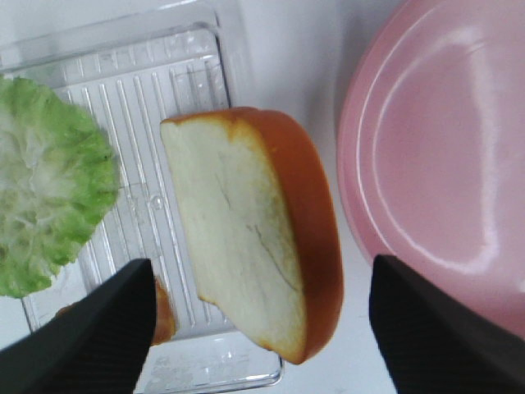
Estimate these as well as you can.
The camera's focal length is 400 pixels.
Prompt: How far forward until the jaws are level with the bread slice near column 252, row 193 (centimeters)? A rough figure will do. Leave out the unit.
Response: 3

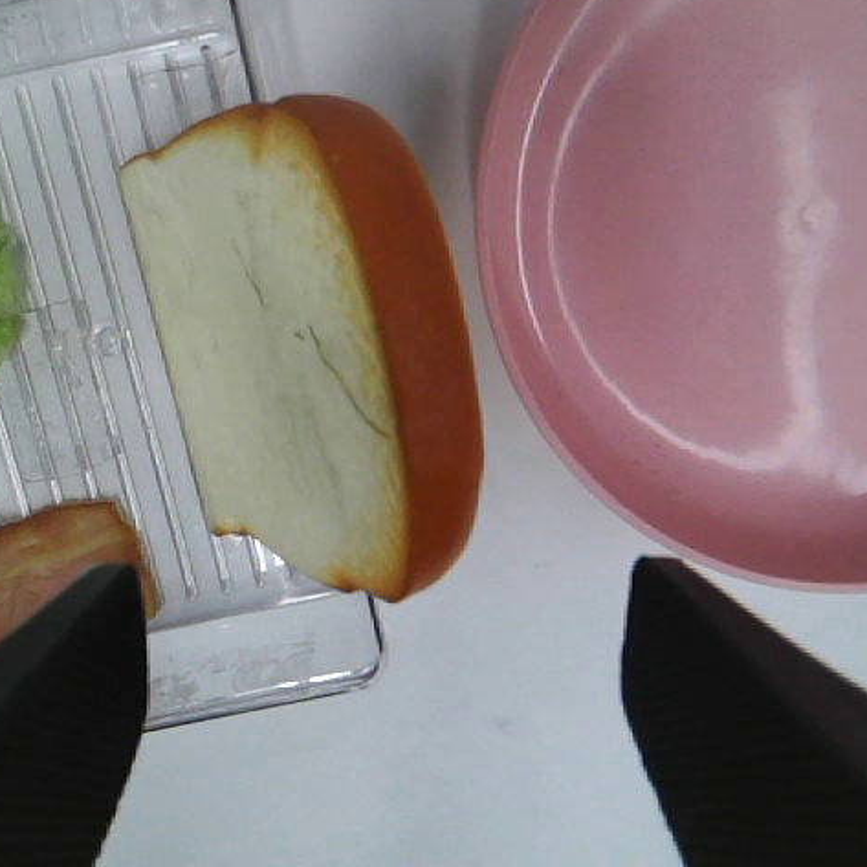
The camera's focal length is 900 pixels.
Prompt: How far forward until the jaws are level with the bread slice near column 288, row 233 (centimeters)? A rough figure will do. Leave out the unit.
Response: 7

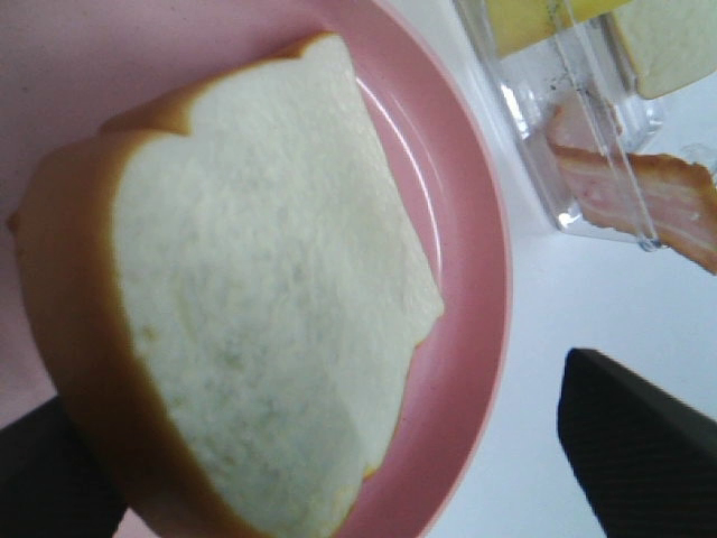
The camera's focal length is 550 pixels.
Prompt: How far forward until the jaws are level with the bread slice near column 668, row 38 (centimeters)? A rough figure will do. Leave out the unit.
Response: 19

